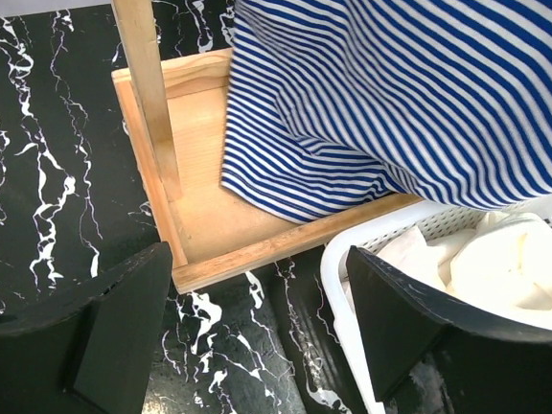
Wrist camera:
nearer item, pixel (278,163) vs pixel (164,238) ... pixel (164,238)
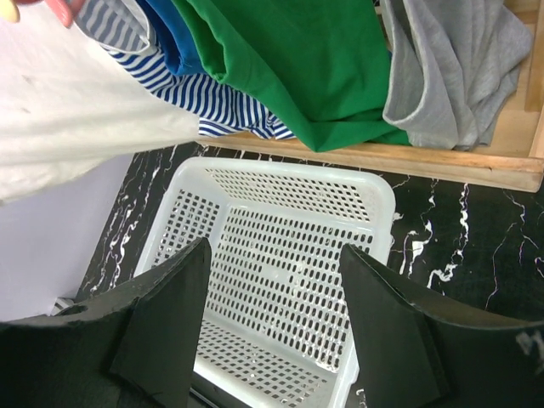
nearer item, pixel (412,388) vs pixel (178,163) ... pixel (412,388)
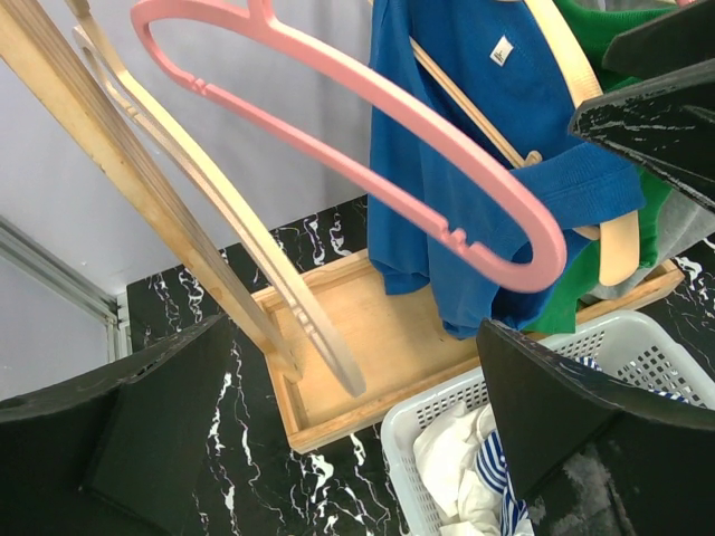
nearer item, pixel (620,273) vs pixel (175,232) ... pixel (620,273)
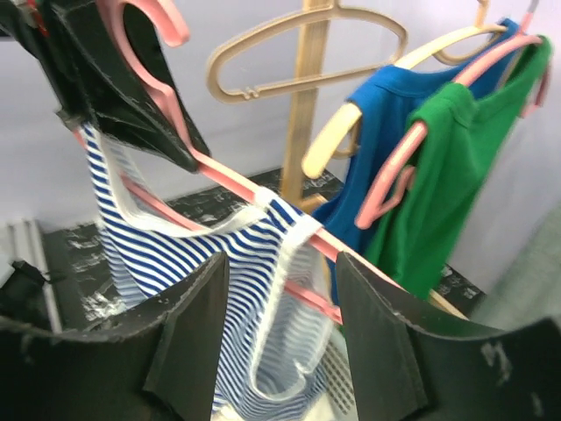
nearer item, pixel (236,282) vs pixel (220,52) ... pixel (236,282)
